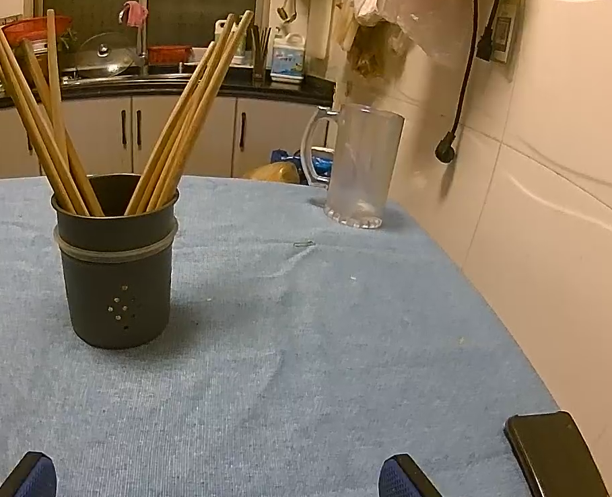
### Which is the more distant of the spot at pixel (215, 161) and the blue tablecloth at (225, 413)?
The more distant is the spot at pixel (215, 161).

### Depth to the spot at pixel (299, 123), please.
Close to 148 cm.

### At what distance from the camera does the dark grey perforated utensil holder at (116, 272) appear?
The dark grey perforated utensil holder at (116, 272) sits about 23 cm away.

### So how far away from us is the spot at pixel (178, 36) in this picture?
It's roughly 177 cm from the lens.

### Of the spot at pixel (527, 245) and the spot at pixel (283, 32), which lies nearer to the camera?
The spot at pixel (527, 245), it seems.

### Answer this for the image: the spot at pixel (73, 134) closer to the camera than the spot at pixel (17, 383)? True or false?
false

